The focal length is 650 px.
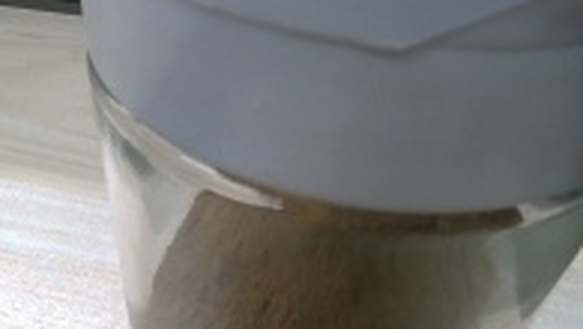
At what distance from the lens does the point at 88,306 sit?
136 mm

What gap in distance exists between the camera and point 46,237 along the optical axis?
14.9 centimetres

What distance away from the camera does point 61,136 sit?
17.6cm

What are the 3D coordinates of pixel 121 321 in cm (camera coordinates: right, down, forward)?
(-3.7, 3.4, 13.5)

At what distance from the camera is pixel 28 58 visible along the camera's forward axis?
200mm

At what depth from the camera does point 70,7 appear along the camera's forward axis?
224 mm

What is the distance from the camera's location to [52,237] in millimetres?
149

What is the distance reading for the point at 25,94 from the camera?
0.188 meters

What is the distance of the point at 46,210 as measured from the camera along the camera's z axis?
0.508 feet

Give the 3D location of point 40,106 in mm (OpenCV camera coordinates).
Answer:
(-74, -17, 184)

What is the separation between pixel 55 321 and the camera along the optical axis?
0.436 feet
